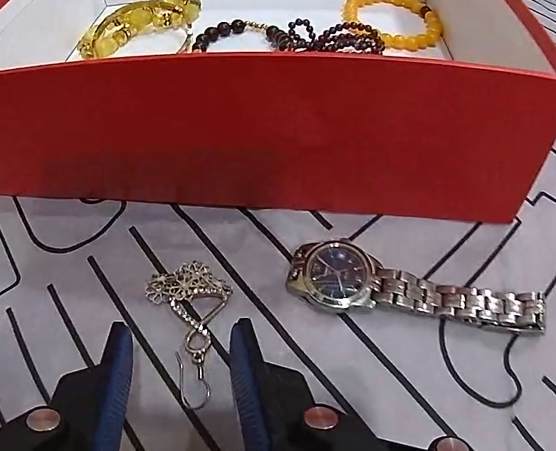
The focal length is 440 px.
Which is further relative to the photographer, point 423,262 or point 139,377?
point 423,262

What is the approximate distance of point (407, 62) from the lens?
0.103 metres

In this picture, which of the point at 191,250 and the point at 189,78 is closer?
the point at 189,78

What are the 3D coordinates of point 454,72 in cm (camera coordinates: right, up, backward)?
(4.8, 3.9, -10.4)

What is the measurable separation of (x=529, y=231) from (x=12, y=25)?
0.823 feet

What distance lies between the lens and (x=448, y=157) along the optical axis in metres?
0.130

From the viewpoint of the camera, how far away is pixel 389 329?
13.5cm

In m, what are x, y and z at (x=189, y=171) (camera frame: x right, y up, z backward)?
(-0.029, 0.018, -0.146)

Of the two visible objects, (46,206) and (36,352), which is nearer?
(36,352)

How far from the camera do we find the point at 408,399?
4.79 inches

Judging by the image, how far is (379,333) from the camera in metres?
0.134

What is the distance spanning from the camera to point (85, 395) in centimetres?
8.0

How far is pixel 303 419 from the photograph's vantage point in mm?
77

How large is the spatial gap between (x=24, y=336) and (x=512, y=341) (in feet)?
0.547

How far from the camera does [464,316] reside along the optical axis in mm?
132

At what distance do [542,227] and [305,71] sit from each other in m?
0.116

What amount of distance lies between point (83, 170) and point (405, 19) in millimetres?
206
